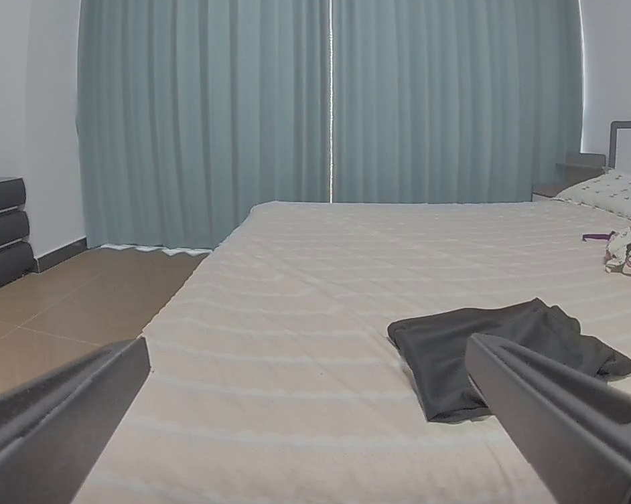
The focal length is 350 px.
Query: how far is it pixel (566,109) to pixel (99,329)
Use feet.
Result: Around 9.3 ft
Query: Checking: how far is pixel (441,426) from my camera right now? Use feet.
Result: Around 1.3 ft
Query: Could you work out the distance between pixel (321,42) and pixel (94,200)? Use feet.
Result: Around 5.8 ft
Query: Estimate the depth separation of pixel (94,200) relative to pixel (99,329). Use feet.
Result: Around 2.5 ft
Query: What is the depth value of pixel (60,13)? Use feet.
Result: Around 4.7 ft
Query: What's the depth to pixel (321,42)? Use feet.
Result: Around 5.6 ft
Query: Pixel (566,109) — depth? Use feet.
Result: Around 6.0 ft
Query: At what distance from the camera does pixel (447,304) appear? Use feet.
Result: Around 2.2 ft
